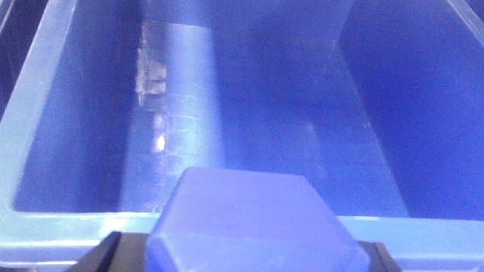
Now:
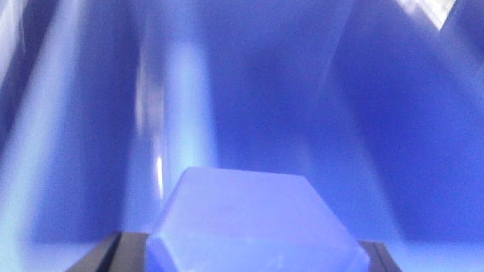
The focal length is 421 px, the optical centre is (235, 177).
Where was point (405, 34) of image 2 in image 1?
[418, 4]
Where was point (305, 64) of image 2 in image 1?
[312, 36]
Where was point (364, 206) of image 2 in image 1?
[368, 183]
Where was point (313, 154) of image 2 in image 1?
[319, 129]
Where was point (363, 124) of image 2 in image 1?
[370, 98]
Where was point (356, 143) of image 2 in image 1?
[363, 119]
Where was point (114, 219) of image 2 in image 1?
[114, 189]
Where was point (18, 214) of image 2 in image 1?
[12, 176]
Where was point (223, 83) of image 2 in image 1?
[227, 53]
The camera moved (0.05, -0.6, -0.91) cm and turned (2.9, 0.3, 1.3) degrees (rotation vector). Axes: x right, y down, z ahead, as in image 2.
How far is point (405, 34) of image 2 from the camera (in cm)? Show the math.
Same point in image 1: (418, 4)
Lens distortion: small
With the camera's turn undone = (418, 4) rotated by (-2.9, -0.3, -1.3) degrees = (408, 25)
Shift in y = 25 − 34 = -9 px, too small to triangulate
Depth by eye ≈ 44.8 cm
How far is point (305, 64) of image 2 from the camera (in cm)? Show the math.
Same point in image 1: (312, 36)
Lens distortion: small
With the camera's turn undone = (312, 36) rotated by (-2.9, -0.3, -1.3) degrees = (306, 58)
Shift in y = 58 − 64 = -6 px, too small to triangulate
Depth by eye ≈ 62.7 cm
